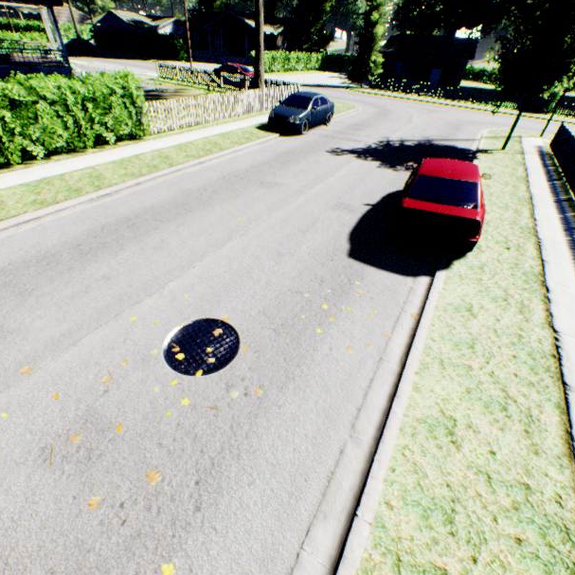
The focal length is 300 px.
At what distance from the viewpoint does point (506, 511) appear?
317cm

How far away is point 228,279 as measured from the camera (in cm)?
601

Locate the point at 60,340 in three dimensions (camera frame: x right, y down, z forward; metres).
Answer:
(-3.43, 0.80, 4.61)

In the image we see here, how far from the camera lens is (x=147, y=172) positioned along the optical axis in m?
9.85

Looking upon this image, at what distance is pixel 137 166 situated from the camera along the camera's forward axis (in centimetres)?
1025

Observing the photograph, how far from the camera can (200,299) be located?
217 inches

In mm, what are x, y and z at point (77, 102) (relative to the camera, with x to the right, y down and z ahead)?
(-7927, -6970, 11451)

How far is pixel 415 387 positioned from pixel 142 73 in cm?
3940

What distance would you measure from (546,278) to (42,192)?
12.6 meters

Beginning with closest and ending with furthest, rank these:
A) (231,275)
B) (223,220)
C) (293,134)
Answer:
(231,275), (223,220), (293,134)

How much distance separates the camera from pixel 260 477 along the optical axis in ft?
11.1

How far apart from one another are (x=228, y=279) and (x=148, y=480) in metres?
3.53

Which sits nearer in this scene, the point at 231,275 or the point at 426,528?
the point at 426,528

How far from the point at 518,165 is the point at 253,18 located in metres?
53.9

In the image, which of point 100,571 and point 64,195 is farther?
point 64,195

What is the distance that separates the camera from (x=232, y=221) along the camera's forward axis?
7.91 metres

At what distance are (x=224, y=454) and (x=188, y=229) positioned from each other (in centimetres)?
539

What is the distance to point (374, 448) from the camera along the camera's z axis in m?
3.70

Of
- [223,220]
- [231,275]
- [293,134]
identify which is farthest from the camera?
[293,134]

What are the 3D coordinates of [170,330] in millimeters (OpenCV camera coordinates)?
(-1890, 687, 4909)

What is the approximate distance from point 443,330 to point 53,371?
5984 millimetres

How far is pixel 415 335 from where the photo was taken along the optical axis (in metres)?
5.04

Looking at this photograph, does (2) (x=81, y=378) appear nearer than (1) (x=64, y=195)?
Yes
